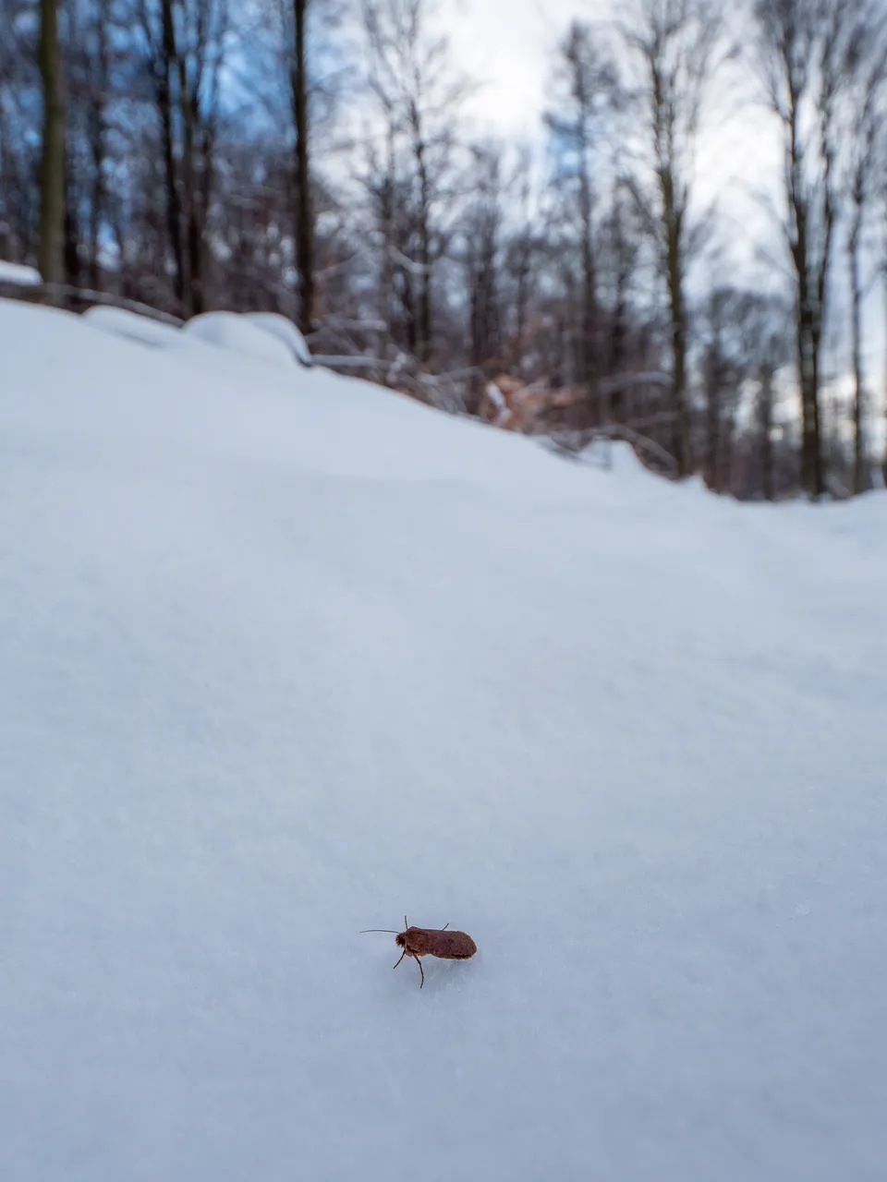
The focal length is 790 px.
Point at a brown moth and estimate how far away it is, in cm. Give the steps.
Position in the image: (431, 944)
Endpoints: (361, 934), (477, 949)
Apparent size = sqrt((477 - 361)^2 + (949 - 934)^2) = 117 px
Real size ≈ 2.3 cm
Depth = focal length * real size / apparent size = 790 * 2.3 / 117 = 15.5 cm
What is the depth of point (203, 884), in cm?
16.8
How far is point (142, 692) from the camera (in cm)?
20.0
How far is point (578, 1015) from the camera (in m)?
0.147
